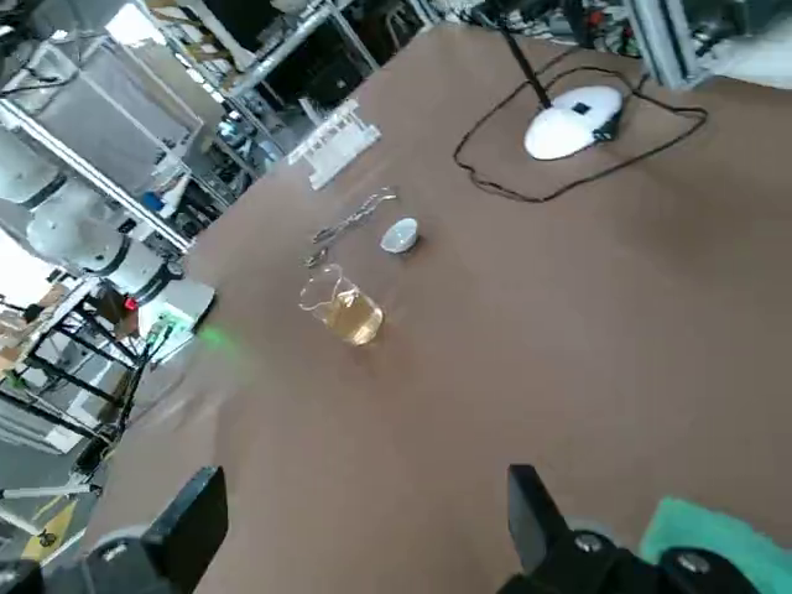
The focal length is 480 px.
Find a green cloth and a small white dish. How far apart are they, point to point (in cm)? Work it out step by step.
Green cloth: pixel (681, 522), depth ~ 30.4 cm
Small white dish: pixel (400, 238), depth ~ 76.4 cm
Difference in the image plane ~ 29.8 cm
Depth difference = 76.4 - 30.4 = 46.0 cm
Total distance = sqrt(difference in the image plane**2 + depth difference**2) = sqrt(29.8**2 + 46.0**2) = 54.8 cm
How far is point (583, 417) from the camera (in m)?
0.41
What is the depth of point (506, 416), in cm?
45.8
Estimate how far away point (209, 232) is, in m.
1.72
